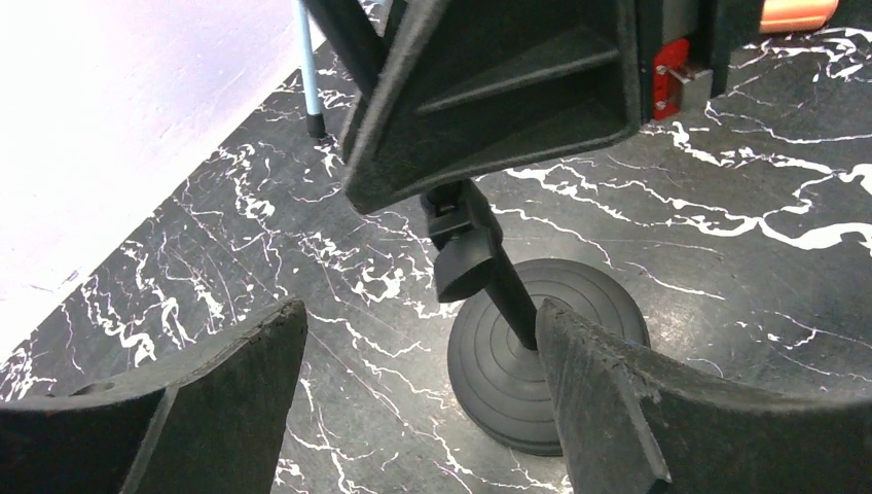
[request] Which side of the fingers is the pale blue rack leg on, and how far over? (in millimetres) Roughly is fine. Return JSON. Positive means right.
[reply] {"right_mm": -117}
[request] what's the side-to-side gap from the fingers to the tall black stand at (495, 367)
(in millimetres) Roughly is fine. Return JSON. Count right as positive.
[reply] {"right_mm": 41}
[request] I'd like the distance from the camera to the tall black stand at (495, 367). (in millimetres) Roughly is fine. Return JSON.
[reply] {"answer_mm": 254}
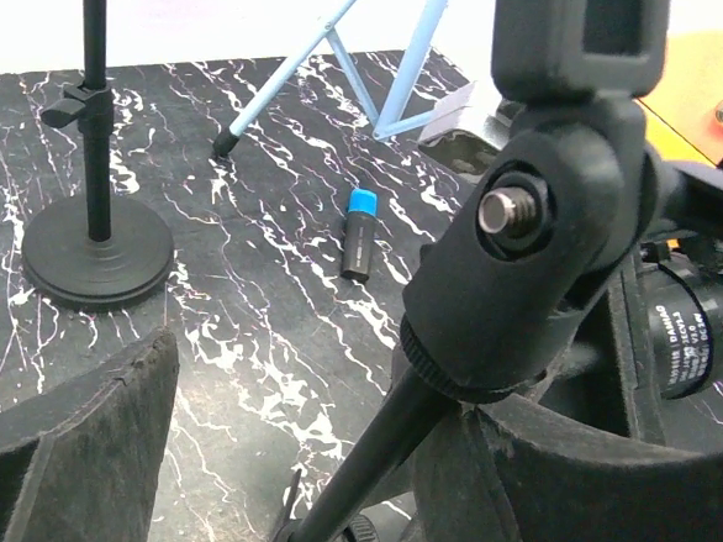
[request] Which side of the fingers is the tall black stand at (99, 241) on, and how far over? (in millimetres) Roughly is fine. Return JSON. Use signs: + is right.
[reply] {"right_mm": -141}
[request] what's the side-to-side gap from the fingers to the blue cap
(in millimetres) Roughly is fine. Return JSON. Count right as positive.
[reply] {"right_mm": 72}
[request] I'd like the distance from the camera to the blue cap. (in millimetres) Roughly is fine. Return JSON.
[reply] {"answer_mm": 512}
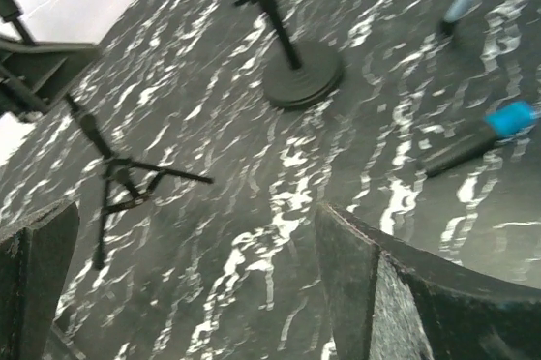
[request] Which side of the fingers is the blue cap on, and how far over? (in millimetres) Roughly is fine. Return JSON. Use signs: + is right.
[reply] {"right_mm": 287}
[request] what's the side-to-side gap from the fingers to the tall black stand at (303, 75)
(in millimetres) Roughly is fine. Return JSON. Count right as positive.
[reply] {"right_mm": 125}
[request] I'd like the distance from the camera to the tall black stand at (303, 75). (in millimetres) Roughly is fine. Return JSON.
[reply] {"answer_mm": 533}
